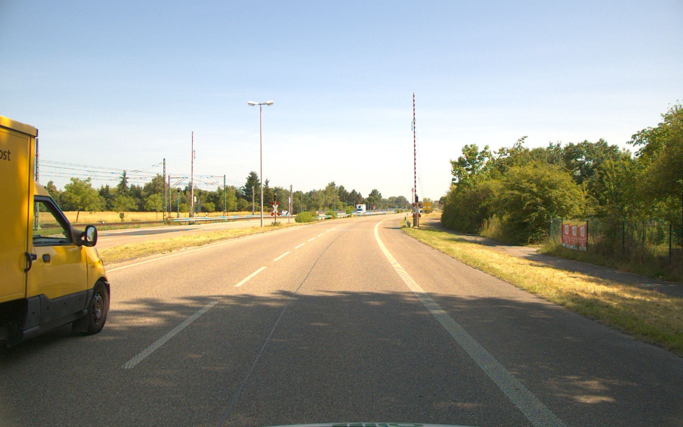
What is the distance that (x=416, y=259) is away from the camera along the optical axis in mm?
18123

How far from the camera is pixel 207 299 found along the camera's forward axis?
9833 millimetres

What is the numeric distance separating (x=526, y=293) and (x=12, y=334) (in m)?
8.62

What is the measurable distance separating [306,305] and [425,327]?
2.42m

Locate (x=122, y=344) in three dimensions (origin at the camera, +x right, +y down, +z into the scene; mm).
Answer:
(-2524, 1444, 6468)

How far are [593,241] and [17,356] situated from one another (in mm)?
22658

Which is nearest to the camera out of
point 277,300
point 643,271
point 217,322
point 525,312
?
point 217,322

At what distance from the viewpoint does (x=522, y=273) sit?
13823 millimetres

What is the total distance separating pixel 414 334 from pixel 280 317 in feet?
6.70

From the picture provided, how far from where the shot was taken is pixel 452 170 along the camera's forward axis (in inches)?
1921

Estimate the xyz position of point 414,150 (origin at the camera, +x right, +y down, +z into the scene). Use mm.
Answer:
(6229, -5242, 53333)

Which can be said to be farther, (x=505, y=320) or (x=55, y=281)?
(x=505, y=320)

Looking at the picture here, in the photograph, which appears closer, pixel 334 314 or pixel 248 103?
pixel 334 314

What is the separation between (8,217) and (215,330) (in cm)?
284

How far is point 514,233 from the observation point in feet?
114

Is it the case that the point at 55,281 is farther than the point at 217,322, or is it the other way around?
the point at 217,322

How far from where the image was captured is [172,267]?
1516 centimetres

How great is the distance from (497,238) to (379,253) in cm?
1893

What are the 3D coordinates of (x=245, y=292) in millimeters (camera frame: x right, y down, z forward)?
(-1879, 1450, 10588)

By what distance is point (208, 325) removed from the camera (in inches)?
297

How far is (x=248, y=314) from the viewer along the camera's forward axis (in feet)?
27.6

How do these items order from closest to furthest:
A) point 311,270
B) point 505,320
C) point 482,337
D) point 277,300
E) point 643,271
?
point 482,337
point 505,320
point 277,300
point 311,270
point 643,271

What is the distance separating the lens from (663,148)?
19.8m
